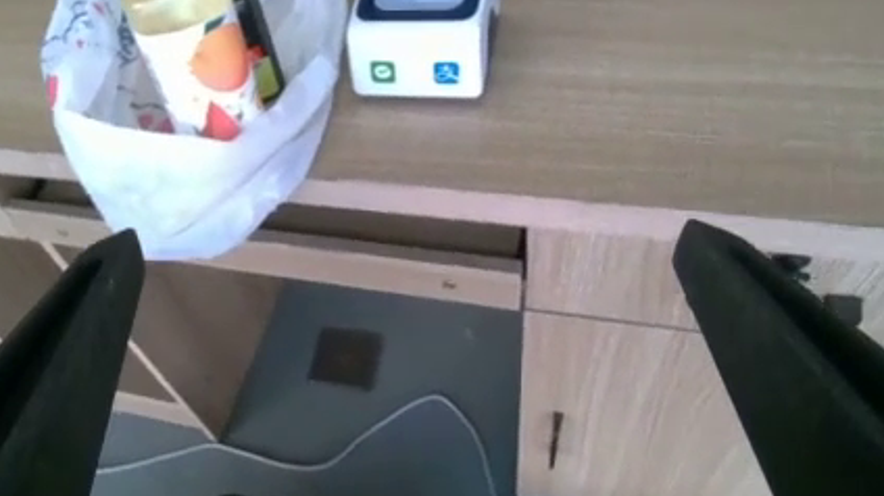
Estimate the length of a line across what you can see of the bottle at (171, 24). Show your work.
Real span: about 5.8 cm
Endpoints: (136, 37), (232, 3)
Apparent span = sqrt((232 - 136)^2 + (37 - 3)^2) = 102 px
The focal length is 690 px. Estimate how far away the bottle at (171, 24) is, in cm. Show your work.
Distance = focal length * real span / apparent span = 690 * 5.8 / 102 = 39.2 cm
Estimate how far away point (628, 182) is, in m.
0.425
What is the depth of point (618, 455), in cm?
73.8
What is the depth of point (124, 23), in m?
0.488
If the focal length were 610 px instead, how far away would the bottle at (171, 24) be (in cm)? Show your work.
Distance = focal length * real span / apparent span = 610 * 5.8 / 102 = 34.7 cm
